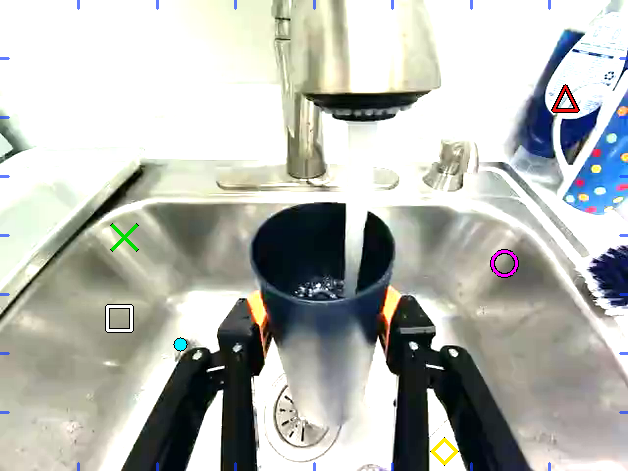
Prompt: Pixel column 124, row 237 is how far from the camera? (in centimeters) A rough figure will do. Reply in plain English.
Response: About 31 centimeters.

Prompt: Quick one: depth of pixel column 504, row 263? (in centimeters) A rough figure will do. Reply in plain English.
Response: The camera is 30 centimeters from pixel column 504, row 263.

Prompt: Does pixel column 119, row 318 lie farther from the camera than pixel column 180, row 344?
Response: no

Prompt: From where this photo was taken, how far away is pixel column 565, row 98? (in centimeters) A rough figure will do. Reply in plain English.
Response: I'd estimate 28 centimeters.

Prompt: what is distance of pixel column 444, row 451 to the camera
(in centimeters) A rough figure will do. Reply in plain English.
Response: That's 30 centimeters.

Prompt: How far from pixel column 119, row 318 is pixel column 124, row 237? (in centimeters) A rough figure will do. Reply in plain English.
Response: Approximately 11 centimeters.

